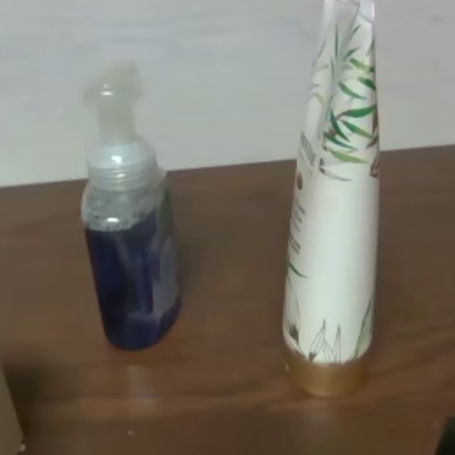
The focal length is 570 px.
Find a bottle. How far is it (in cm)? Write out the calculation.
Location: (127, 208)
Opposite edges: (83, 216), (170, 200)
Size in pixels = √((170 − 83)² + (216 − 200)²) = 88 px
True size ≈ 5.5 cm
Distance = focal length × true size / size in pixels = 570 × 5.5 / 88 = 35.6 cm
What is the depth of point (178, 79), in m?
0.547
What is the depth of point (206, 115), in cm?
56.6
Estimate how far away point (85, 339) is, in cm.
38.7
